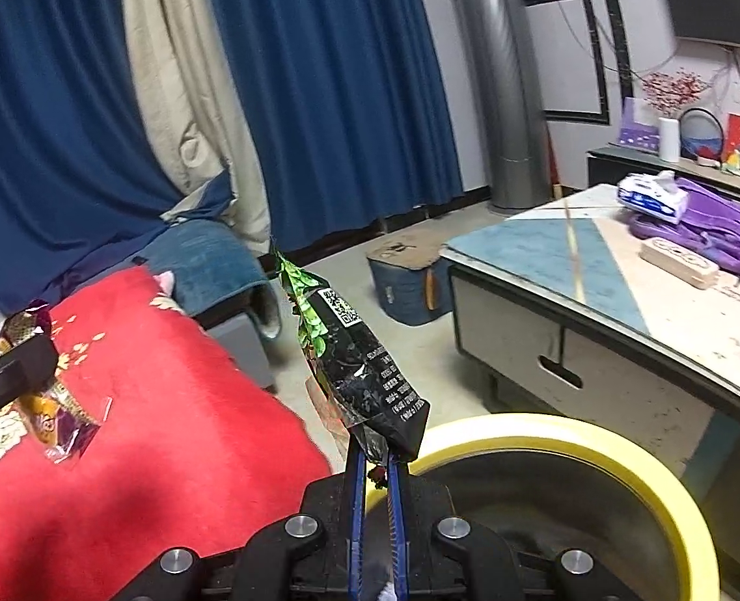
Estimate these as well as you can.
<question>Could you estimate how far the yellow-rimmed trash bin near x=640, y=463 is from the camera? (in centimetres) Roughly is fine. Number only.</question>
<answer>21</answer>
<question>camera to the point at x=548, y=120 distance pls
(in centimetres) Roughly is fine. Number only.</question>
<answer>206</answer>
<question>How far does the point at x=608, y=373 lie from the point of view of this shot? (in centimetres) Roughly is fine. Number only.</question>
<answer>53</answer>
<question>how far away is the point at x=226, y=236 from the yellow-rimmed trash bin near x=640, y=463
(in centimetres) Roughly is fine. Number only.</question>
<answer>127</answer>
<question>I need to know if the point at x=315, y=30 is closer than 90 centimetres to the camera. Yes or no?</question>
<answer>no</answer>
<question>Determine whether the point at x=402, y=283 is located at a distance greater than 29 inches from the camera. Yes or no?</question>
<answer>yes</answer>
